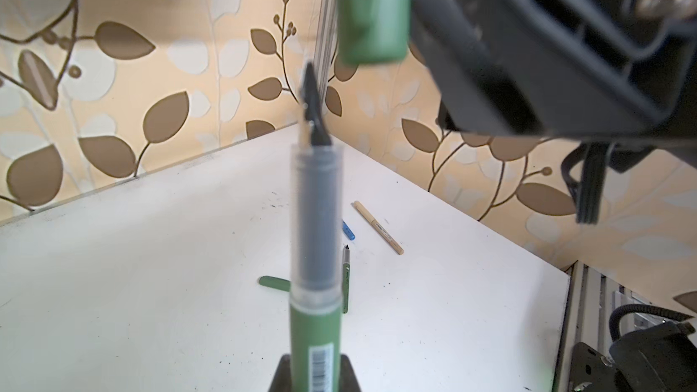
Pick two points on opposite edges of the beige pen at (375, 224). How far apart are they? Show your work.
True size ~ 13.8 cm
Edges: (354, 201), (403, 253)
Apparent size = sqrt((403 - 354)**2 + (253 - 201)**2) = 71 px
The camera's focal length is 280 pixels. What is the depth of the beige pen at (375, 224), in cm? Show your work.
Distance from the camera = focal length * true size / apparent size = 280 * 13.8 / 71 = 54.4 cm
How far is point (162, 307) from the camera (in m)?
0.369
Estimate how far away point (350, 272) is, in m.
0.457
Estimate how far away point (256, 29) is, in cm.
60.8
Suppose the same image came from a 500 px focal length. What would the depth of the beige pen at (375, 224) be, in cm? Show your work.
Distance from the camera = focal length * true size / apparent size = 500 * 13.8 / 71 = 97.2 cm
